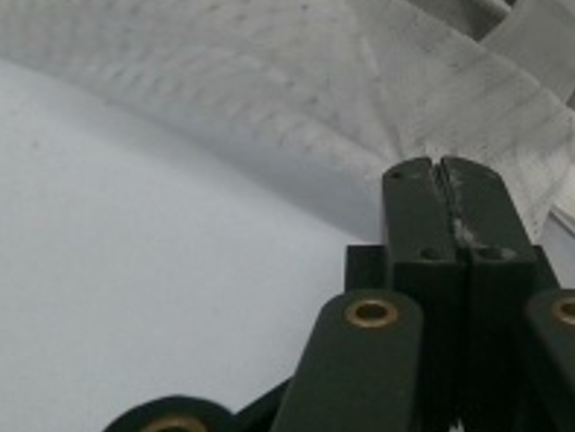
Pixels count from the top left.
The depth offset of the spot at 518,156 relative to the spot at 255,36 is -25 millimetres.
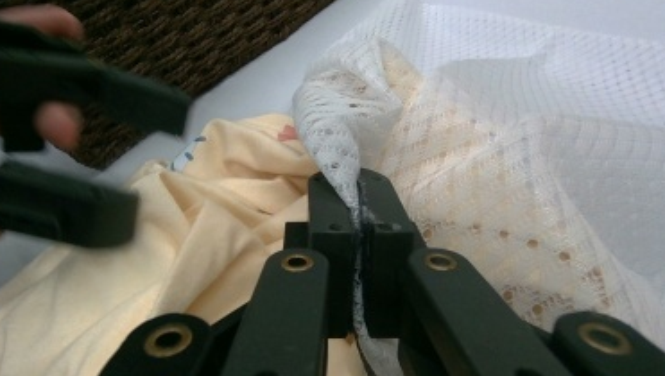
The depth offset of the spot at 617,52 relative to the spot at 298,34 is -106 millimetres.
